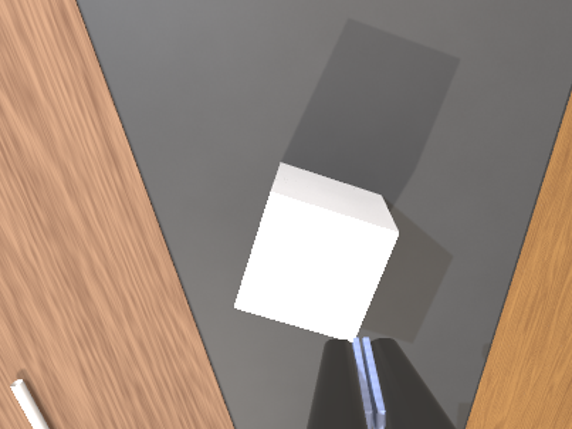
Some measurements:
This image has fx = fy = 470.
Question: Length of the straight line joining pixel 488,181 and pixel 161,83? Use millimeters. Roughly is fine. Digits only.
Answer: 127

Question: Length of the straight line joining pixel 23,347 and the block at 317,253? Use millimeters. Roughly is fine. Digits only.
Answer: 147

Question: Length of the straight line joining pixel 216,124 and pixel 163,6? Use millimeters. Roughly is fine. Digits only.
Answer: 43

Question: Length of the straight line joining pixel 4,354 and pixel 192,135? Use millimeters. Roughly is fine. Digits only.
Answer: 130

Question: Report the depth value at the block at 317,253. Use millimeters. Roughly is fine. Digits only.
Answer: 145

